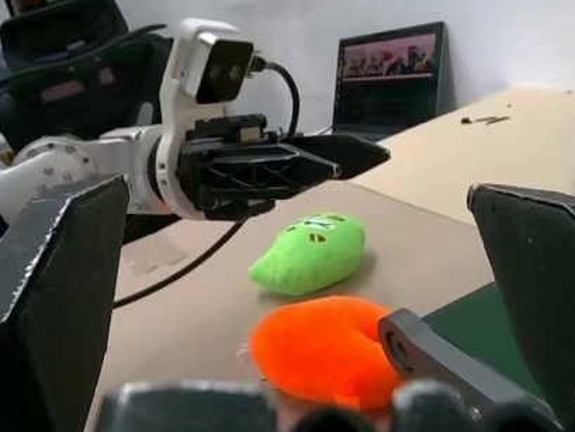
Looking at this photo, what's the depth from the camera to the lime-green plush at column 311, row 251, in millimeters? 471 mm
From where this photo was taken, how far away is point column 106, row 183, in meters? 0.089 m
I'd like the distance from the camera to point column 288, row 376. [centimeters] 34.9 cm
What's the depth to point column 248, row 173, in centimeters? 31.6 cm
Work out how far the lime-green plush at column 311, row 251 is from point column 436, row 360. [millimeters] 209 mm
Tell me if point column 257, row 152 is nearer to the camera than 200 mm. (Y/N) N
